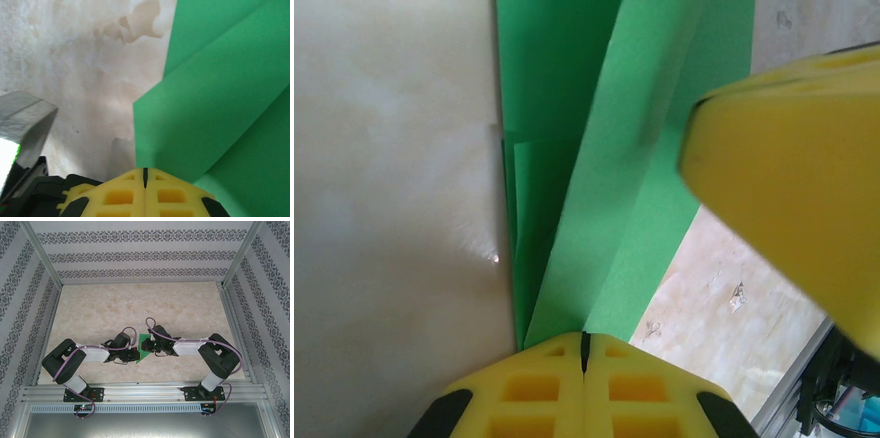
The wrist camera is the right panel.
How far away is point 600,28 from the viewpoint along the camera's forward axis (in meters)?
0.074

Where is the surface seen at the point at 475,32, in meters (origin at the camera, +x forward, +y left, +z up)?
(0.061, 0.018, 0.032)

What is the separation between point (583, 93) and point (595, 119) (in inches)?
0.53

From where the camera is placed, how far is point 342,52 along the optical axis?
5.0 cm

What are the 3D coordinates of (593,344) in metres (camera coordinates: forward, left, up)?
(0.084, -0.003, -0.028)

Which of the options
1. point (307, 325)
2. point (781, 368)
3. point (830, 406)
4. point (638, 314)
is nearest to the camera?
point (307, 325)

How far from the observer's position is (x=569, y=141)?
75mm

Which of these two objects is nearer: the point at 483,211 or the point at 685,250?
the point at 483,211

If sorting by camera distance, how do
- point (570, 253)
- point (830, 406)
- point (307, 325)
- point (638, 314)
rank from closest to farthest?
point (307, 325) < point (570, 253) < point (638, 314) < point (830, 406)

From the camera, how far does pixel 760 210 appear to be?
5.2 cm

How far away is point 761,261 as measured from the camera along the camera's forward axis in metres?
0.172

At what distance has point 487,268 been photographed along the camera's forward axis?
0.237 feet

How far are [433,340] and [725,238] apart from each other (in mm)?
113

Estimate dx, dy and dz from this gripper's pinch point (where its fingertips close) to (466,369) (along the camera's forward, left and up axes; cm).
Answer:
(-2.0, 2.4, 0.4)

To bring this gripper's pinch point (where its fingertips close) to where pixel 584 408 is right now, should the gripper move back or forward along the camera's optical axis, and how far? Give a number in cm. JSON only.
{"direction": "back", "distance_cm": 3.5}

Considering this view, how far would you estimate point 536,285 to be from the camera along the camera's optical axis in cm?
8.0

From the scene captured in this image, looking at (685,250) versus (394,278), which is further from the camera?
(685,250)

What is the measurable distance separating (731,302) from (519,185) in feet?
0.408

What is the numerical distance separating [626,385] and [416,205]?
0.053 metres

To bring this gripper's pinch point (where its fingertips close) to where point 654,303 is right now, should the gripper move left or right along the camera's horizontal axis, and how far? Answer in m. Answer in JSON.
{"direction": "right", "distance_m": 0.023}

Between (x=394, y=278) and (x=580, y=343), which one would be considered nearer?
(x=394, y=278)

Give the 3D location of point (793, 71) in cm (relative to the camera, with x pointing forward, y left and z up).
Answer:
(6.3, -3.8, 2.7)

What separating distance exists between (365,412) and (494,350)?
25 mm

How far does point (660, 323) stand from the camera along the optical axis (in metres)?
0.122

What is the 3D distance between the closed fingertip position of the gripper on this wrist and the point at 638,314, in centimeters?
2.1

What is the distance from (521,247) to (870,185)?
0.058 m

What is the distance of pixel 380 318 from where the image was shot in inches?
2.38
